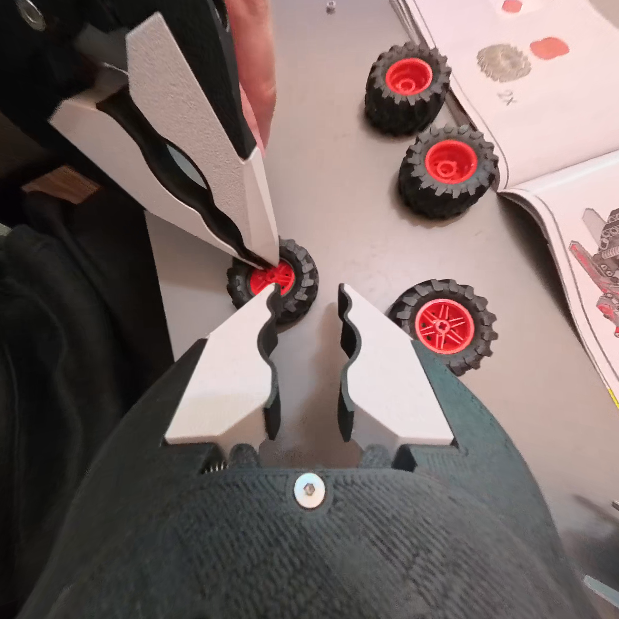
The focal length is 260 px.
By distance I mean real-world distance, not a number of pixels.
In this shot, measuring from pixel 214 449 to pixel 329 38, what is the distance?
308mm

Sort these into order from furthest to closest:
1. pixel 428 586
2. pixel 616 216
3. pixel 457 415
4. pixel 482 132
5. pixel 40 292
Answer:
pixel 40 292, pixel 482 132, pixel 616 216, pixel 457 415, pixel 428 586

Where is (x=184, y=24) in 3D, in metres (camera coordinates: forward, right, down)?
(0.071, -0.034, -0.078)

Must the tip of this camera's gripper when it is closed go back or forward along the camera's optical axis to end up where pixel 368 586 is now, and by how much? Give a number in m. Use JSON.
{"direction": "back", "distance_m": 0.114}

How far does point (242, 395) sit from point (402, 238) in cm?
15.4

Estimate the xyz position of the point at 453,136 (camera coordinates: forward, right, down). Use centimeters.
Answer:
(16.4, 9.1, -10.9)

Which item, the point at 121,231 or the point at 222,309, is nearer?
the point at 222,309

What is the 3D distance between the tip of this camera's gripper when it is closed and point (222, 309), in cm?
6.9

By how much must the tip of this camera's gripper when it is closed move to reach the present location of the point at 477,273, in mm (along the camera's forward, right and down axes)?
(17, 110, -9)

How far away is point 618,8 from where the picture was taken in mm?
197

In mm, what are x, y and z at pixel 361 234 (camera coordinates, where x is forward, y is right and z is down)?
(183, 37, -53)

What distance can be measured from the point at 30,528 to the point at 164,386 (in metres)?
0.204

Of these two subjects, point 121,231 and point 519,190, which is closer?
point 519,190

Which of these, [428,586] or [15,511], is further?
[15,511]

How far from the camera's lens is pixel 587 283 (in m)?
0.154

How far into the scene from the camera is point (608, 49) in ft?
0.600

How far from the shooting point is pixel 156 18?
0.232 ft

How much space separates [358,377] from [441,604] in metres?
0.046

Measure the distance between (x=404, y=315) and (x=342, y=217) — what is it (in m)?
0.087

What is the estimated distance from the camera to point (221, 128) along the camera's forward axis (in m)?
0.091

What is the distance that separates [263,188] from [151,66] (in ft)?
0.166

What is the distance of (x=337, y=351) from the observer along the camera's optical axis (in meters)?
0.169

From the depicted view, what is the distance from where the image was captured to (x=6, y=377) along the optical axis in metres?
0.177

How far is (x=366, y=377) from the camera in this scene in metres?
0.078

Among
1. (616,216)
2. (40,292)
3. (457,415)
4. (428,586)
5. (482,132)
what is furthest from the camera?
(40,292)

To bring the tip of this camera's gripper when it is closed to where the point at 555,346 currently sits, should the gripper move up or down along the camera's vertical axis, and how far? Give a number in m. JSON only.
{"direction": "down", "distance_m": 0.037}

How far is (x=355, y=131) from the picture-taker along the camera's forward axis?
0.199 m
